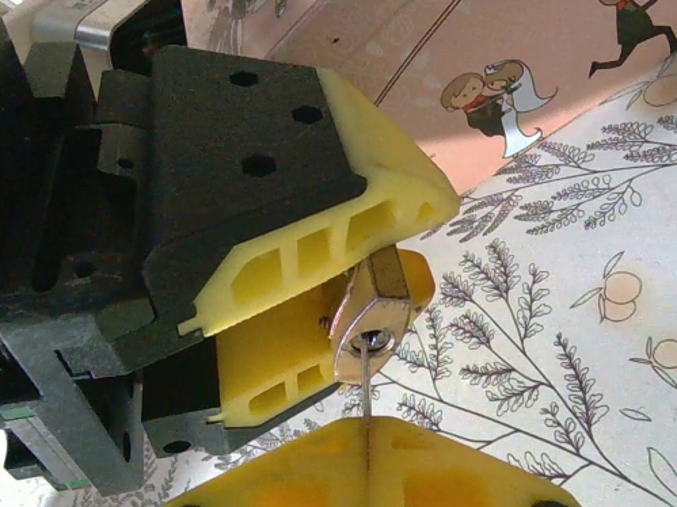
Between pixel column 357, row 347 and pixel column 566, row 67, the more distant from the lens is pixel column 566, row 67.
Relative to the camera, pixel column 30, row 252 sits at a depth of 3.1 in.
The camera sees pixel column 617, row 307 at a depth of 5.1 in.
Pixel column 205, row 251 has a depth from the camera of 3.1 in.
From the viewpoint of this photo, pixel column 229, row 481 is 2.8 in away.
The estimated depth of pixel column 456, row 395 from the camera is 6.1 in.
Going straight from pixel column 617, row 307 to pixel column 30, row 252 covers 5.0 in.
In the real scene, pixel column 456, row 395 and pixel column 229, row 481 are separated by 3.9 in, point to point.
